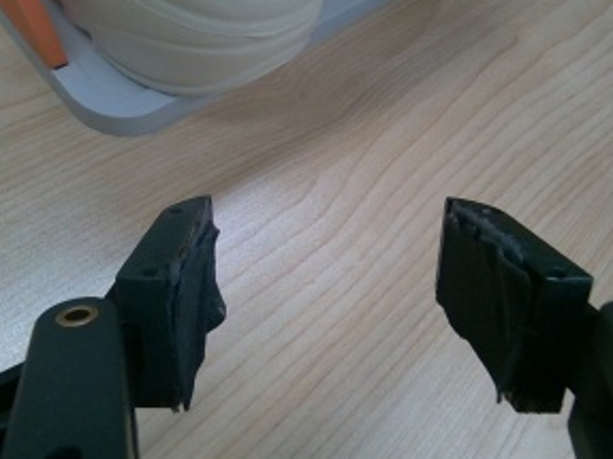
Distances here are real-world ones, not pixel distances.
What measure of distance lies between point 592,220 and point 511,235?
17.1cm

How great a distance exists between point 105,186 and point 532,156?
7.59 inches

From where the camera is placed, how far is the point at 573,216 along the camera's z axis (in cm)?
22.2

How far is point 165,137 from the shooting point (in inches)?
6.73

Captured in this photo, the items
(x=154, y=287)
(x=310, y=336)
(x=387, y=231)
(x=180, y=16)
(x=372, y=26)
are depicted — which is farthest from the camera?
(x=372, y=26)

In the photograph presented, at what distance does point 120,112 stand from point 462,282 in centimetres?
12.5

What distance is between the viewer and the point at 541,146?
0.232 meters

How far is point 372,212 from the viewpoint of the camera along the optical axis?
0.188m

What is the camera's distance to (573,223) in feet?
0.725

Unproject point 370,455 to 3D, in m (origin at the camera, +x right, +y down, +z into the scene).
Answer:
(0.021, 0.075, 0.155)

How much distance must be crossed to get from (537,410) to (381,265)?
10.1 cm

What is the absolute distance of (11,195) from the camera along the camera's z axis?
14.7 centimetres

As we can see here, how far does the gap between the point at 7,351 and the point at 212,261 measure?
0.079 metres

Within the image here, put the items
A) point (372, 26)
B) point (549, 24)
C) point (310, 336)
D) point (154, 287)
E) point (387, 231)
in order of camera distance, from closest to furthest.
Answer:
point (154, 287), point (310, 336), point (387, 231), point (372, 26), point (549, 24)

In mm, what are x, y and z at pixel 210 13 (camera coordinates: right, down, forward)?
(-28, -63, 132)

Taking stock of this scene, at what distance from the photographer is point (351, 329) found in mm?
168

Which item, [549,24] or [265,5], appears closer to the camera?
[265,5]

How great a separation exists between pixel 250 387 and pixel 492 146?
0.156 metres

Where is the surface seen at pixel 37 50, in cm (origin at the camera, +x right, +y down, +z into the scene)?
(-9.1, -6.1, 15.0)

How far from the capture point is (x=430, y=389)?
170 millimetres

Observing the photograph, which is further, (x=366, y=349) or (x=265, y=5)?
(x=366, y=349)

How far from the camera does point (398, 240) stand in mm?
187

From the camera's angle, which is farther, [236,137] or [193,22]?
[236,137]
